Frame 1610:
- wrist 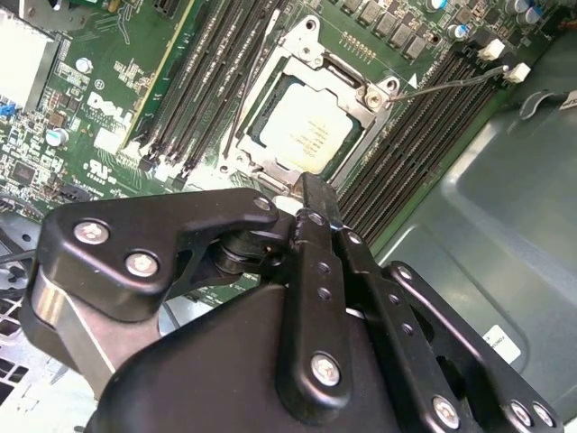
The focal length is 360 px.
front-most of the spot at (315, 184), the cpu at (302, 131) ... The spot at (315, 184).
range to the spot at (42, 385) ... 21 centimetres.
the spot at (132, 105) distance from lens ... 20 centimetres.
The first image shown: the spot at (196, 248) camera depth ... 9 centimetres.
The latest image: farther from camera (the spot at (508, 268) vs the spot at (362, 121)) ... The spot at (362, 121).
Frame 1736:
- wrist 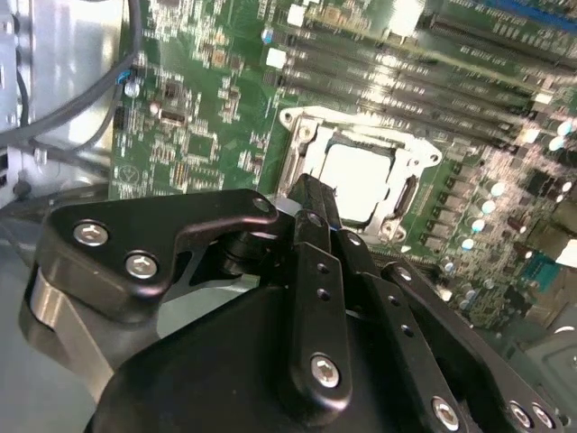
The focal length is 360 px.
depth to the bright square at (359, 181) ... 22 centimetres.
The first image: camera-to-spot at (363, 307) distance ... 10 centimetres.
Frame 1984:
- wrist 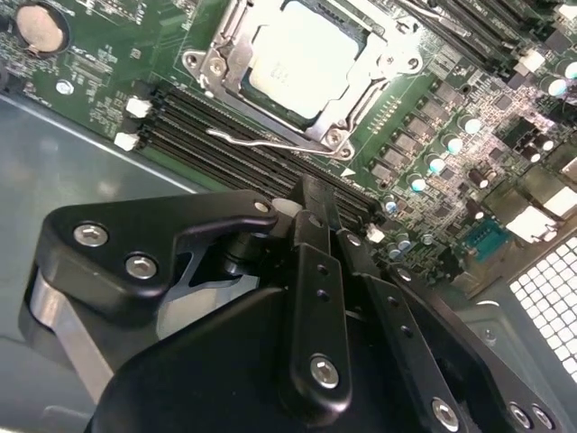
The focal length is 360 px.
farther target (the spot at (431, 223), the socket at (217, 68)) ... The spot at (431, 223).
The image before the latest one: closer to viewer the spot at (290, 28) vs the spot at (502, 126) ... The spot at (290, 28).
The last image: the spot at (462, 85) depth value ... 18 centimetres.
